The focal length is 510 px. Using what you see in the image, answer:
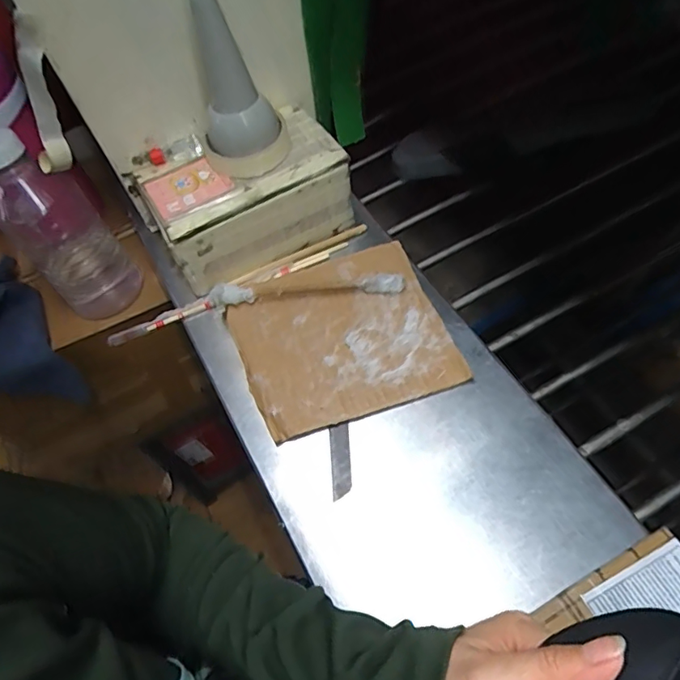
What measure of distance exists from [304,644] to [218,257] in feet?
1.16

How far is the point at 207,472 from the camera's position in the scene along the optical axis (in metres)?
1.13

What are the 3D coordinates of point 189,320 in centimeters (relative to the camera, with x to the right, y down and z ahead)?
(-15.5, -2.0, 52.9)

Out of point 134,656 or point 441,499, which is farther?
point 441,499

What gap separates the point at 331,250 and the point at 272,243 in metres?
0.07

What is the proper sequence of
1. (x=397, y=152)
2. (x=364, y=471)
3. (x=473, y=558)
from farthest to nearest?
(x=397, y=152) > (x=364, y=471) > (x=473, y=558)

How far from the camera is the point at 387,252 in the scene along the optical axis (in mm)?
531

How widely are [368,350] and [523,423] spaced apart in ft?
0.49

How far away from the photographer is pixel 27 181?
49.5 cm

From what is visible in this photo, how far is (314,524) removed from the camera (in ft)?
1.34

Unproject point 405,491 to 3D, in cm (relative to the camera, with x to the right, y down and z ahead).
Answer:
(5.3, 12.3, 41.7)

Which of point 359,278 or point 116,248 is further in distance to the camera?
point 116,248

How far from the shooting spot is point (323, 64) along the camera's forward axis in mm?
575

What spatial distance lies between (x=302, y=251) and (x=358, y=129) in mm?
206

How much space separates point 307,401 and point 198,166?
26.0cm

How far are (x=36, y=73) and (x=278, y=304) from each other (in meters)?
0.28

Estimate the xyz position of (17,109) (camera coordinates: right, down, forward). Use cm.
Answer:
(-31.6, -22.6, 50.3)

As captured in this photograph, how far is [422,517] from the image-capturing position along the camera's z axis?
40.6 centimetres

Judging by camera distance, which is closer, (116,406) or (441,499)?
(441,499)

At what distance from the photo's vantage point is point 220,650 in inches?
11.79

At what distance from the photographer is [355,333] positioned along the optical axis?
0.49 meters

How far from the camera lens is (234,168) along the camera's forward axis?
500mm

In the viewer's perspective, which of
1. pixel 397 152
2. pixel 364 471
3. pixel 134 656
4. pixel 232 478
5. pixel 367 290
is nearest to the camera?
pixel 134 656
